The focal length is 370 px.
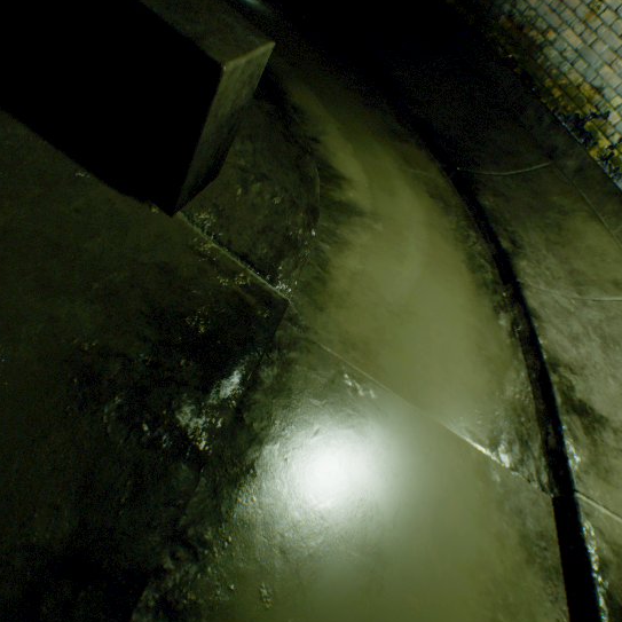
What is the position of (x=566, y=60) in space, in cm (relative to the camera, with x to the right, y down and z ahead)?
(264, -259, 376)

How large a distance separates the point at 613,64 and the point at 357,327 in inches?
160

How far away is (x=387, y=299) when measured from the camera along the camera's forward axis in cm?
197

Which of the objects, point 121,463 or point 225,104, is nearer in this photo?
point 121,463

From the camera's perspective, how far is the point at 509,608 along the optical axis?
1392 millimetres

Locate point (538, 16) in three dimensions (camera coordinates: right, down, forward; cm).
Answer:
(237, -307, 379)

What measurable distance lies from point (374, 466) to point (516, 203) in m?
3.12

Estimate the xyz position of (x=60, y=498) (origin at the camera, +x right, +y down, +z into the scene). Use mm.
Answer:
(-535, 401, 786)

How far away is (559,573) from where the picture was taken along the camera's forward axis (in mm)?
1615

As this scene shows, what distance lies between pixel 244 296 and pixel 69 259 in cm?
53

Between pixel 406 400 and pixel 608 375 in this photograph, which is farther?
pixel 608 375

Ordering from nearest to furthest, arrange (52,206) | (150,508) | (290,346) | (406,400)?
(150,508) → (52,206) → (290,346) → (406,400)

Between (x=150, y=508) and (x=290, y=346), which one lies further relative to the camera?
(x=290, y=346)

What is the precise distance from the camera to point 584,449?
1975 mm

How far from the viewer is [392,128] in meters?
3.29

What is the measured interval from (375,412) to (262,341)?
1.96 feet

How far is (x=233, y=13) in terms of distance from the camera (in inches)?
42.5

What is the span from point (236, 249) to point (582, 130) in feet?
14.0

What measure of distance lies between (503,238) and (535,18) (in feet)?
8.98

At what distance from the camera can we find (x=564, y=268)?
3.14 m

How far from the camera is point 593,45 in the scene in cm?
360

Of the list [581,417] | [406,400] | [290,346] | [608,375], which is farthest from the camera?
[608,375]

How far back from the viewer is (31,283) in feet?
3.03
